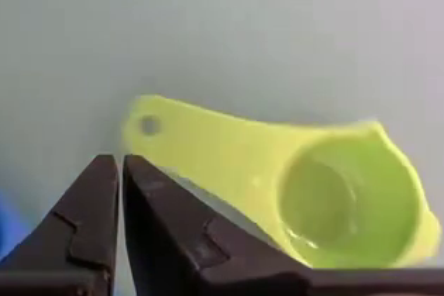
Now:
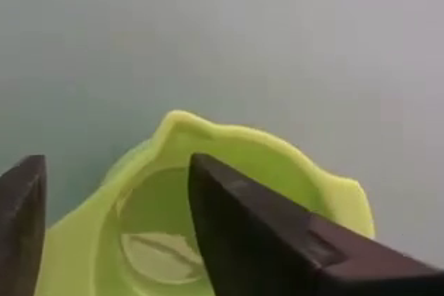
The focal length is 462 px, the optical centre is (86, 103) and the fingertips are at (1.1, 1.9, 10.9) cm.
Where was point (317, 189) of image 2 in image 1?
[414, 220]
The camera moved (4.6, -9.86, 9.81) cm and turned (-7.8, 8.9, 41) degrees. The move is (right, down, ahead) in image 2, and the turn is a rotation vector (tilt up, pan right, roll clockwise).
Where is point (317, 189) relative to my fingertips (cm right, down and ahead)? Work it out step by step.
Same point in image 1: (414, 220)
Lens distortion: small
Corrected for the turn = (414, 220) rotated by (7.8, -8.9, -41) degrees = (299, -46)
Shift in y = -46 - 189 = -235 px
Pixels from centre = -46 - 103 = -149 px
Depth = (focal length * move down - pixels from centre * move ahead) / shift = (462 * (-9.86) - (-149) * 9.81) / (-235) = (-4555.32 - (-1461.69)) / (-235) = -3093.63 / (-235) = 13.2 cm
Right of the camera = (x - centre x) * depth / focal length = (317 - 86) * 13.2 / 462 = 6.6 cm
Down from the camera = (y - centre y) * depth / focal length = (189 - 103) * 13.2 / 462 = 2.5 cm
Offset = (right, down, depth) - fingertips = (6.6, 2.5, 13.2) - (1.1, 1.9, 10.9) = (5.5, 0.6, 2.3) cm
Between the fingers? no
